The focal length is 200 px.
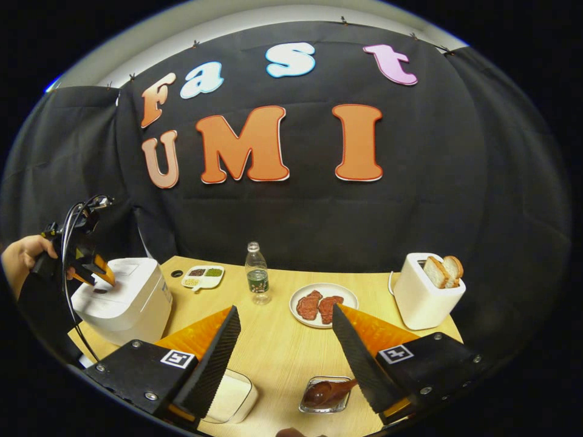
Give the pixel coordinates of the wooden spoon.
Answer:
[325, 391]

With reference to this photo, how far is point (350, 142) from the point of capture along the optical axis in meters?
0.550

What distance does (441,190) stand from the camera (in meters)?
0.525

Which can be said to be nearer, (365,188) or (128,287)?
(128,287)

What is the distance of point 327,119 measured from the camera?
537 millimetres

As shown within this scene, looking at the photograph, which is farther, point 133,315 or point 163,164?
point 163,164

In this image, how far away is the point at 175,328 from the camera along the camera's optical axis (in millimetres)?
382

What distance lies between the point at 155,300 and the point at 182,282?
25.6cm

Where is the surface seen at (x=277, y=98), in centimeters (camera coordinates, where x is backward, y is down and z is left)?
(-53.6, -45.5, 3.9)

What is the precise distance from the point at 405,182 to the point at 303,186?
34.6 centimetres

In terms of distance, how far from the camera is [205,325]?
101 mm

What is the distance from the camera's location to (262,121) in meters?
0.571

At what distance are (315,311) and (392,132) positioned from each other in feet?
2.127

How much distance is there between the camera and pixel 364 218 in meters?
0.623

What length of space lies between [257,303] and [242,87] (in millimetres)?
821

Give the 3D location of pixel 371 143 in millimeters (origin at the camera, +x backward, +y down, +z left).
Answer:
(-536, -267, -255)

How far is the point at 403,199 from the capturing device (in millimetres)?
571

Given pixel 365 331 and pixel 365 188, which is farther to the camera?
pixel 365 188

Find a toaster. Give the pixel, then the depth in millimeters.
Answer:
[426,297], 308 millimeters

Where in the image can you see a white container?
[231, 397]
